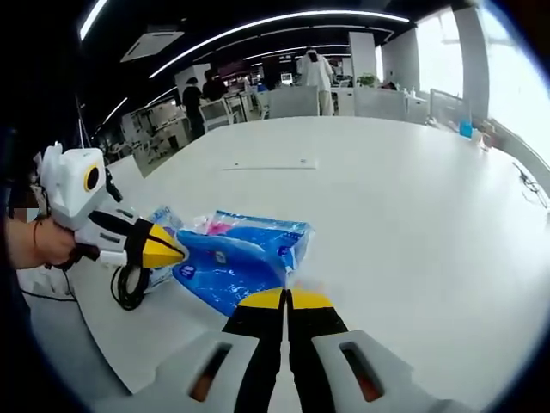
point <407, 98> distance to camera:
190.2 cm
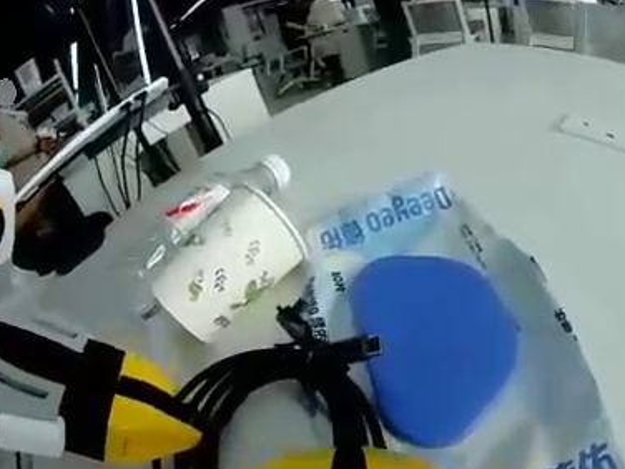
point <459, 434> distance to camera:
10.8 cm
